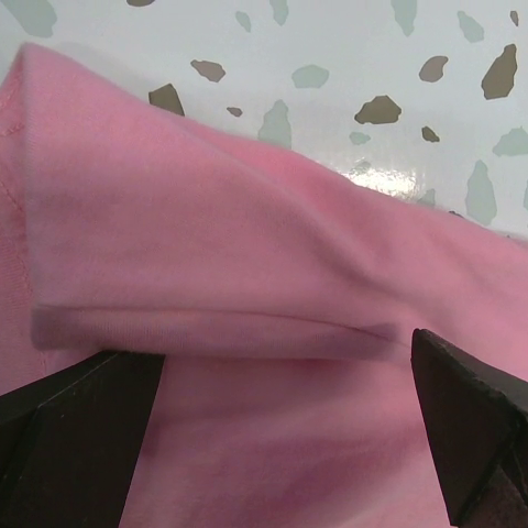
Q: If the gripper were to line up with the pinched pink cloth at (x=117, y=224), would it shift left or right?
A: Left
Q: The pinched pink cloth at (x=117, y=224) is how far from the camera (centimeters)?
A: Approx. 13.0 cm
